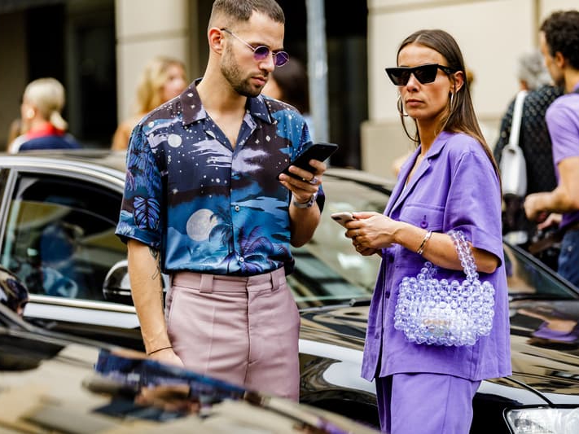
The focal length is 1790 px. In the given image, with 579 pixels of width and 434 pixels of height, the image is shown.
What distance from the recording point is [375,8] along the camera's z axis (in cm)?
1756

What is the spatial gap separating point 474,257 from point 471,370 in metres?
0.32

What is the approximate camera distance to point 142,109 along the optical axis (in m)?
11.7

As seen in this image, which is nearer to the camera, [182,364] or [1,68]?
[182,364]

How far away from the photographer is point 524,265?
25.3ft

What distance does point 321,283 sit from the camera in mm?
7117

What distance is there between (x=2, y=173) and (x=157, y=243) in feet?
8.56

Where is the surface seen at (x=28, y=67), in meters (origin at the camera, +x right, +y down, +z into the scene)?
(-3.67, -2.10, 25.21)

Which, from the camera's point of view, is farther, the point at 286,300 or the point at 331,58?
the point at 331,58

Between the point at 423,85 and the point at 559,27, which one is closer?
the point at 423,85

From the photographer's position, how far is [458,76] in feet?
17.0

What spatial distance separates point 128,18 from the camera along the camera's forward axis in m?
21.0

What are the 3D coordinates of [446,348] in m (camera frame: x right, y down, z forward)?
(0.44, 0.37, 4.97)

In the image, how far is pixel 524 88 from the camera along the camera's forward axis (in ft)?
34.3

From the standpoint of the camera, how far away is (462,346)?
4956mm

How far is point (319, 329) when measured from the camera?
6.23 metres

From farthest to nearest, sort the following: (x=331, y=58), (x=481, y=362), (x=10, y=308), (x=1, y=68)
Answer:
(x=1, y=68) → (x=331, y=58) → (x=10, y=308) → (x=481, y=362)

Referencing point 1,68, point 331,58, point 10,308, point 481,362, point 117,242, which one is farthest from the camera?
point 1,68

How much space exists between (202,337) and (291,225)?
1.75 feet

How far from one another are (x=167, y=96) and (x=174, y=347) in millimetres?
6478

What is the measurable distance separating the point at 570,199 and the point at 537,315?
4.51 ft

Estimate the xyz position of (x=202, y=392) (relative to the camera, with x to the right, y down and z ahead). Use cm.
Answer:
(-20, 40, 413)

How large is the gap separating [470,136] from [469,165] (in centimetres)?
16
